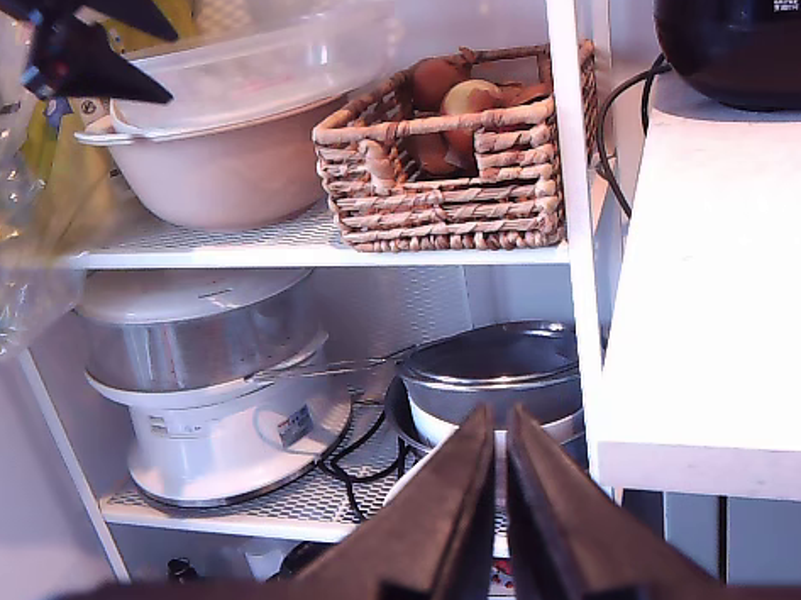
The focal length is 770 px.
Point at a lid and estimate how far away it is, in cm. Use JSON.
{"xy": [121, 297], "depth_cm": 78.6}
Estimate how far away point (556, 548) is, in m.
0.084
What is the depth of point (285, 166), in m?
0.701
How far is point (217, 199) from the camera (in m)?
0.696
